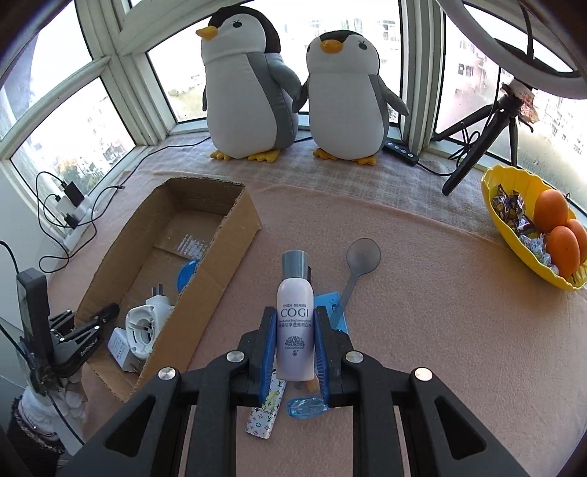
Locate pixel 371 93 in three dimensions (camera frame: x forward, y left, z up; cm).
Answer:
(23.2, -10.1, 21.6)

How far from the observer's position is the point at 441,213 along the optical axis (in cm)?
25.8

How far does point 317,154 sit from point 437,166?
208 mm

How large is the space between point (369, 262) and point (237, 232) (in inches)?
5.53

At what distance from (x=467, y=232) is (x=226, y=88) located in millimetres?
413

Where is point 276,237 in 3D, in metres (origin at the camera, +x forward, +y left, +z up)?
(0.273, 0.022, 0.022)

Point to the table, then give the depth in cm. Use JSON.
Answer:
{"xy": [422, 330], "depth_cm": 18.5}

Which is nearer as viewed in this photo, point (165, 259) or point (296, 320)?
point (296, 320)

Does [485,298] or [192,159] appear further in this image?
[192,159]

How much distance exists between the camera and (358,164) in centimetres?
33.2

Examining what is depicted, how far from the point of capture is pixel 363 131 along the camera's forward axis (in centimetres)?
28.0

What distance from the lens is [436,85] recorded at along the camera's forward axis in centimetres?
22.0

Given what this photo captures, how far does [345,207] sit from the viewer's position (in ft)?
0.92

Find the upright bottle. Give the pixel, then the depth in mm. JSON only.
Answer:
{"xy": [295, 327], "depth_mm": 106}

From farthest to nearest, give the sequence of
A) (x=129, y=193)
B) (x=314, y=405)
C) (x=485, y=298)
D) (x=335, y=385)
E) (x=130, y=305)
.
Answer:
(x=129, y=193) → (x=130, y=305) → (x=485, y=298) → (x=314, y=405) → (x=335, y=385)

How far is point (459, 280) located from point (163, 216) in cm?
40.8

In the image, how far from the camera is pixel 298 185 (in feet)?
1.06

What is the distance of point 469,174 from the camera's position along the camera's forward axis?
0.29m

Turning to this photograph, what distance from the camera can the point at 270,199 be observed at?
31.1 centimetres
